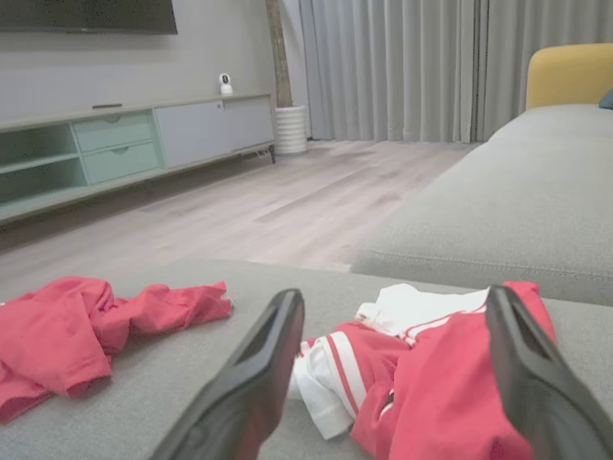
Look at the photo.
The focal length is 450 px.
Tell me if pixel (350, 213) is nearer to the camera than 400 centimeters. yes
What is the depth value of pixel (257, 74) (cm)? approx. 386.7 centimeters
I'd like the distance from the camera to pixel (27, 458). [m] approx. 0.328 meters
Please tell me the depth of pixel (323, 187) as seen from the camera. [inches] approx. 104.4 inches
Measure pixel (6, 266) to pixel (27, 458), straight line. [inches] approx. 73.4 inches
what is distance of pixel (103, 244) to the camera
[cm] approx. 206.3 centimeters
